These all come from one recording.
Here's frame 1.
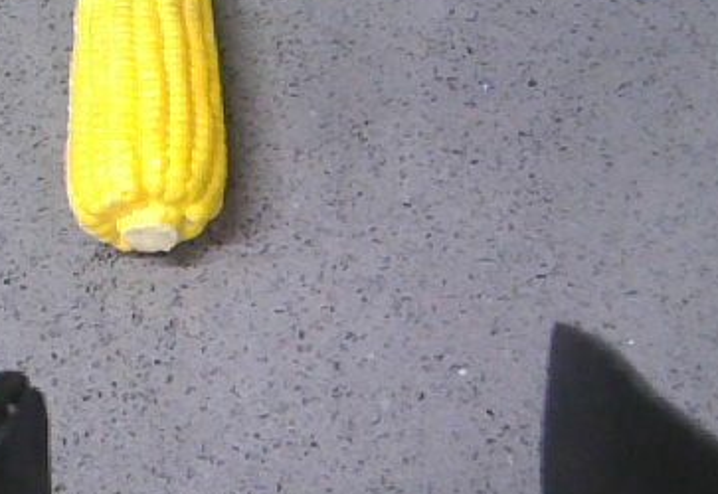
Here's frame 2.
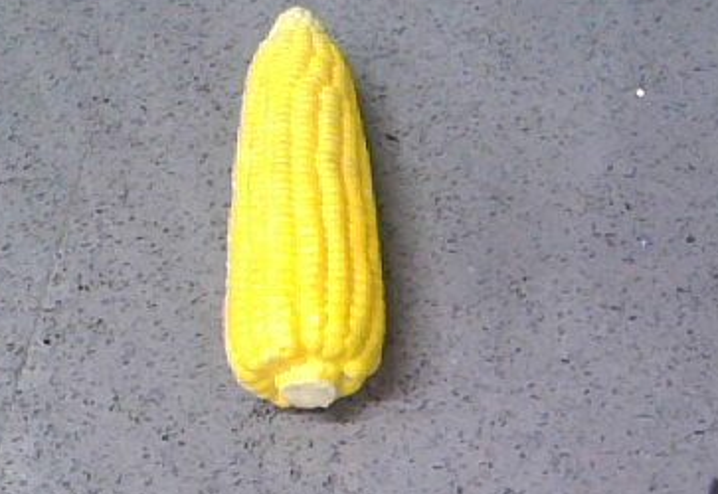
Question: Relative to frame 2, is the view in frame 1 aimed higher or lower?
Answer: Lower

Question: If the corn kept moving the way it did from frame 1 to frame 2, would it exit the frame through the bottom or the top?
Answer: The bottom

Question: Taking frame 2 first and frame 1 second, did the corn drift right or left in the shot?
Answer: Left

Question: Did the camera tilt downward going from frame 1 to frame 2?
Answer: No

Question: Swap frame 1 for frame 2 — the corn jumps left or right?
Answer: Right

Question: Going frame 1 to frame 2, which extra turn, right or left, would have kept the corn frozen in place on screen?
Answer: Right

